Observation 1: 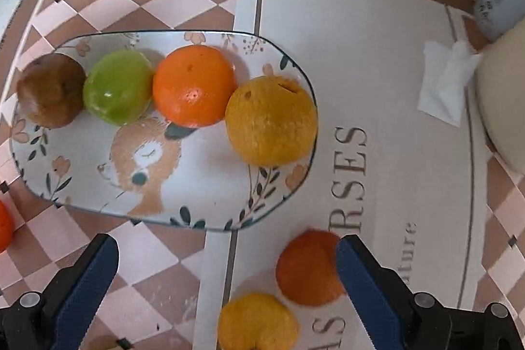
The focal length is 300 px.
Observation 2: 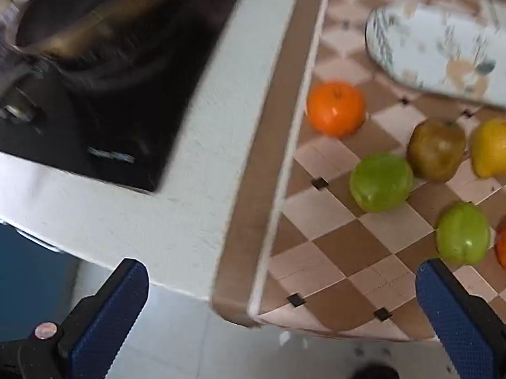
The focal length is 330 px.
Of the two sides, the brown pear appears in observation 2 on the right.
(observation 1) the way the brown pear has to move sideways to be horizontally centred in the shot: right.
